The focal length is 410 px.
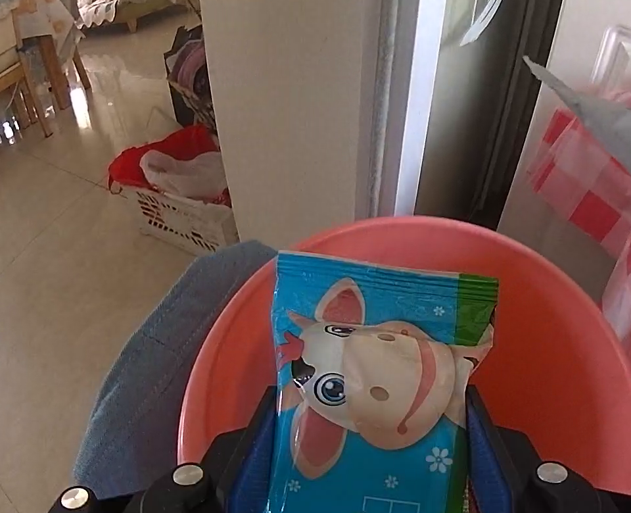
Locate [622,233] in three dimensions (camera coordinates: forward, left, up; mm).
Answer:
(406, -385, 39)

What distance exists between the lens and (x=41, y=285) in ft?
3.120

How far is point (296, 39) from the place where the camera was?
27.1 cm

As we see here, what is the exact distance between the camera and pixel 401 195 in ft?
0.963

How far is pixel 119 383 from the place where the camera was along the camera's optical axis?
189 mm

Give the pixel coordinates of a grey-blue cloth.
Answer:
(163, 358)

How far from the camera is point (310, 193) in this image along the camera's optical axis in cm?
36.4

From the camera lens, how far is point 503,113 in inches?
28.03

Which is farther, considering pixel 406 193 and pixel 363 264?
pixel 406 193

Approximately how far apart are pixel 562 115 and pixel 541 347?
0.365 metres

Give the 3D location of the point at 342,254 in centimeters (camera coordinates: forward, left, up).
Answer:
(22.0, -1.4, 0.1)

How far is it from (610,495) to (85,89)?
107.14 inches

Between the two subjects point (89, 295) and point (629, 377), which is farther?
point (89, 295)

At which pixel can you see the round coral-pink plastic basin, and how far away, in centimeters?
(564, 319), 19.5 centimeters

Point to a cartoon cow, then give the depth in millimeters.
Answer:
[367,417], 99 millimeters

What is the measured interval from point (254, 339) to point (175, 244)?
848 millimetres

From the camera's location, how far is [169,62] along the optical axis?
3.487 feet

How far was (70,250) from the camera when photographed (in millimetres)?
1033

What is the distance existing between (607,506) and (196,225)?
88.8 centimetres

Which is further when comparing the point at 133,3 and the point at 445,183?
the point at 133,3
